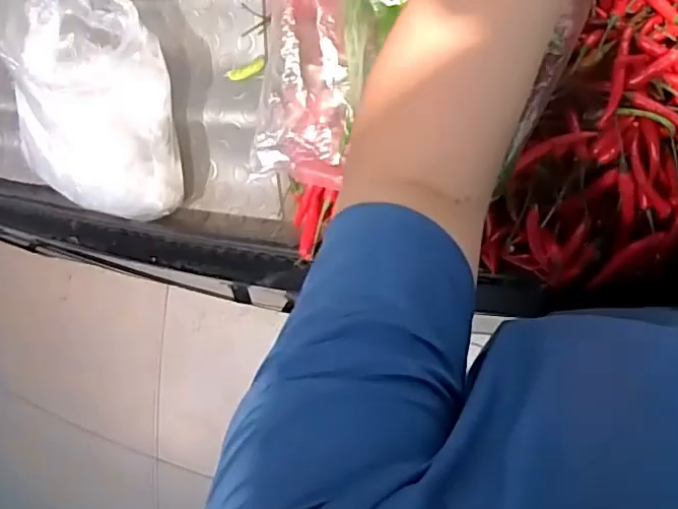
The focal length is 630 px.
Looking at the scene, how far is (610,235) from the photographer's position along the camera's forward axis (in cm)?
42.2

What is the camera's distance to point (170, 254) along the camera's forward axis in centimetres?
71.0

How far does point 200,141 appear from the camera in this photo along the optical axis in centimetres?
63.3

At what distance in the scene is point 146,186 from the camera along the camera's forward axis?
1.924ft

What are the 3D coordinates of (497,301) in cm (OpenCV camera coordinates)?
(15.0, 4.6, 58.8)

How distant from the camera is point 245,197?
24.91 inches

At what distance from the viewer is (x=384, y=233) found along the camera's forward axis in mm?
271

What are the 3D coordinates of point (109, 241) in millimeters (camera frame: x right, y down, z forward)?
(-293, -1, 750)

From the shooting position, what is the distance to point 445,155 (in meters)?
0.279

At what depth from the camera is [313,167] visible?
0.433 meters

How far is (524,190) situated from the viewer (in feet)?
1.417
